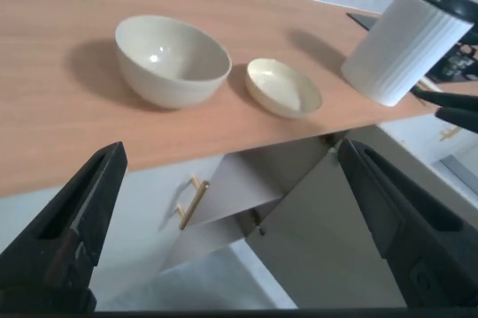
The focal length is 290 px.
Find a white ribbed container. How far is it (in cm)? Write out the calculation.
Location: (404, 49)
Opposite edges: (377, 20), (427, 70)
Apparent size = √((427 − 377)² + (70 − 20)²) = 71 px
Physical size ≈ 14.1 cm
Distance from the camera = focal length × physical size / apparent size = 290 × 14.1 / 71 = 57.6 cm
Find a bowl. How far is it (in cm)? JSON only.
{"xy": [173, 60], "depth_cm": 41.6}
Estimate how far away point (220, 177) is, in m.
0.812
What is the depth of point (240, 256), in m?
1.139
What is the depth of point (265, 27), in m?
0.713
